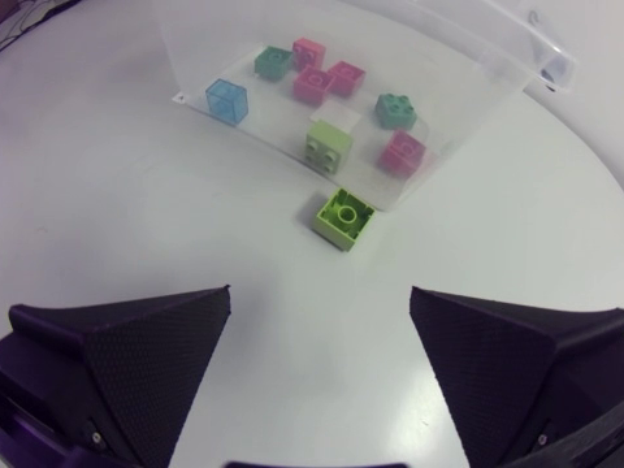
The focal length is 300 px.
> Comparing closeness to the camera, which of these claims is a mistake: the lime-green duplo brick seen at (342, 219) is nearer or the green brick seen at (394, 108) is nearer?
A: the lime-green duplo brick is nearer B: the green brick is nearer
A
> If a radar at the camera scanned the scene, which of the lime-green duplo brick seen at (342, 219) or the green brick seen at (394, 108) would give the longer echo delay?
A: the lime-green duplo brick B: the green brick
A
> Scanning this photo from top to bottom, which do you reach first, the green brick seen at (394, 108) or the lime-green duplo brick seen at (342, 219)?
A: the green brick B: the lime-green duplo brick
A
